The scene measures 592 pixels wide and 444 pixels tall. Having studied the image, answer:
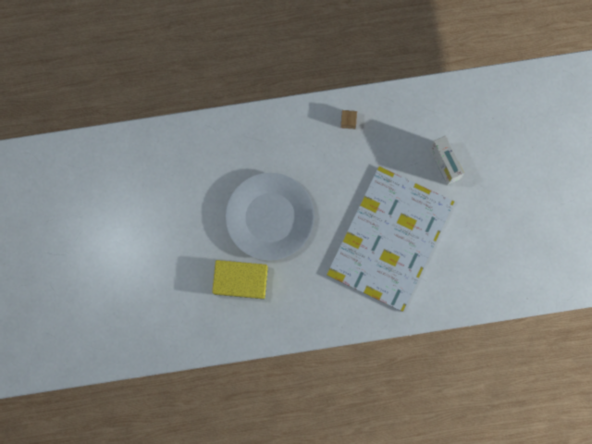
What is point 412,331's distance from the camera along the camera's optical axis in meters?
1.876

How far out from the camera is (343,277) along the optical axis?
188.4cm

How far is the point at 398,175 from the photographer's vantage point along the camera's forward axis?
1.914 meters

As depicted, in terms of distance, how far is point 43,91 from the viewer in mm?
2642

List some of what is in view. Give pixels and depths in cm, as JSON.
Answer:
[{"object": "sponge", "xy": [240, 279], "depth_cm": 186.5}, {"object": "plate", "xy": [269, 216], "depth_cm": 191.1}]

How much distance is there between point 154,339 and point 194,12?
1.133m

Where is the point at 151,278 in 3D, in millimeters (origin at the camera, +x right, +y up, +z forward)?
(-287, -113, 1900)

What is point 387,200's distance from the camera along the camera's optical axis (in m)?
1.906

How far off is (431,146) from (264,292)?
43.9 cm

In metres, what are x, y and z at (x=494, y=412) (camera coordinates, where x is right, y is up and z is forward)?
(0.515, -0.494, 2.491)

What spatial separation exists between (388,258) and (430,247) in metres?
0.087

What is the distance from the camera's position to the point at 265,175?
1907 millimetres

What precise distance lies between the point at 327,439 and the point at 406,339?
33.1 centimetres

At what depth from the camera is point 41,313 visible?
189.3cm

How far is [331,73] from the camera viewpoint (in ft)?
8.650
